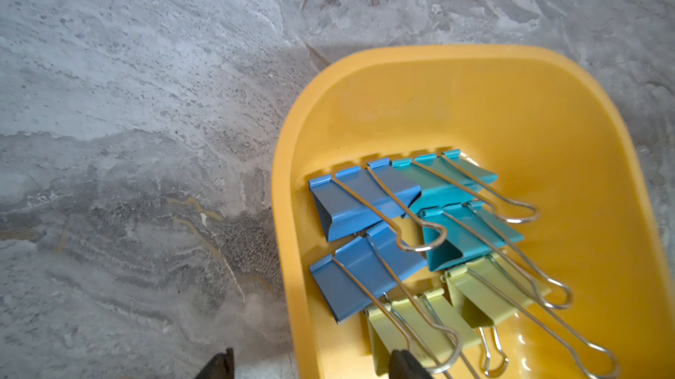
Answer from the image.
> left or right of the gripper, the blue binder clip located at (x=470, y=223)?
right
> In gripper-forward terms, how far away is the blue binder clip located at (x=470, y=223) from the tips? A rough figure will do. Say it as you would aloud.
two inches
